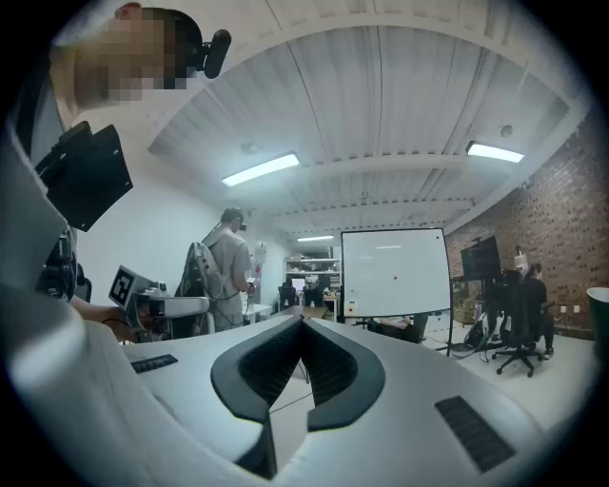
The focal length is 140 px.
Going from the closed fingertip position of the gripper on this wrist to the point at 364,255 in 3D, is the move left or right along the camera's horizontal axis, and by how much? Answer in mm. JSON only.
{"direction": "right", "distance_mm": 753}

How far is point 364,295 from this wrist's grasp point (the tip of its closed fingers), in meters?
1.659

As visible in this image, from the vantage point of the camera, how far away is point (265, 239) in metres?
4.480

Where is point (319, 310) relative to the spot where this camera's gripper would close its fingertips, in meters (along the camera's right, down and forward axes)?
(0.304, 1.128, 2.212)

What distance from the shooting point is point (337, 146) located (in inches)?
80.19

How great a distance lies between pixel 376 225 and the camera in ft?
16.719

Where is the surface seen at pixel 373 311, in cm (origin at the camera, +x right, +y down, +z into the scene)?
(79.8, 77.9, 141.8)

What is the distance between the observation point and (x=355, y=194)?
3299 millimetres

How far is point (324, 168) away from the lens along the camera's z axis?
7.804 ft

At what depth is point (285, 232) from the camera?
569.5 cm

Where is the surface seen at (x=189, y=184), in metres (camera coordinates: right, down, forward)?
(-2.267, -1.170, 2.370)

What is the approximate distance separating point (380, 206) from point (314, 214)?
189.8cm

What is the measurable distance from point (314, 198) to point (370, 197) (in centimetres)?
144.1

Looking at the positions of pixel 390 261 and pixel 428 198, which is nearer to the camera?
pixel 390 261

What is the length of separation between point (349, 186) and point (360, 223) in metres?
2.260

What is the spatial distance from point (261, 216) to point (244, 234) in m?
0.817

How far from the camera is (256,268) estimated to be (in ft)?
10.489

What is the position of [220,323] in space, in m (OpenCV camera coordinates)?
(-0.681, 0.687, 1.014)

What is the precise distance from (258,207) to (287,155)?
106.28 inches

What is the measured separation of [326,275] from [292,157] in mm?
4043

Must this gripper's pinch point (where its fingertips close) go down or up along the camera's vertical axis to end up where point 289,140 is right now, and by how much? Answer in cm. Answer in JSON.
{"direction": "up", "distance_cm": 162.1}

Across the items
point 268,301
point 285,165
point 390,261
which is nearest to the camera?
point 390,261

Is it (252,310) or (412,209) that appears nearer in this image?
(252,310)

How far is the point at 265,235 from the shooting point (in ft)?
14.750

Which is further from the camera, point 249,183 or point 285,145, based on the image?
point 249,183

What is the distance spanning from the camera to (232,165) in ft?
7.975

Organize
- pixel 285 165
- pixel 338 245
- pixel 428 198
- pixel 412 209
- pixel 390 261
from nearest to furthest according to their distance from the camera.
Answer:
pixel 390 261
pixel 285 165
pixel 428 198
pixel 412 209
pixel 338 245
